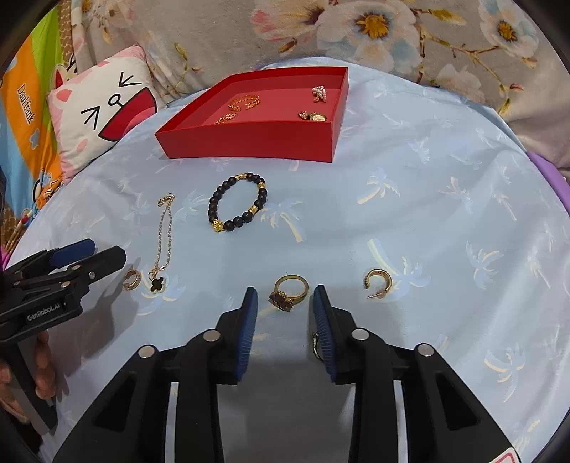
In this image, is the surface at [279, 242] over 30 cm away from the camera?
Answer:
No
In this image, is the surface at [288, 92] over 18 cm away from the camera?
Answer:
Yes
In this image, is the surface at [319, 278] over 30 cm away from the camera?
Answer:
No
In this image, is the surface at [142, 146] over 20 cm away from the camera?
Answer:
Yes
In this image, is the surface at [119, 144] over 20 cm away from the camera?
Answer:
Yes
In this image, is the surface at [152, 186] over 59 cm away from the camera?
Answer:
No
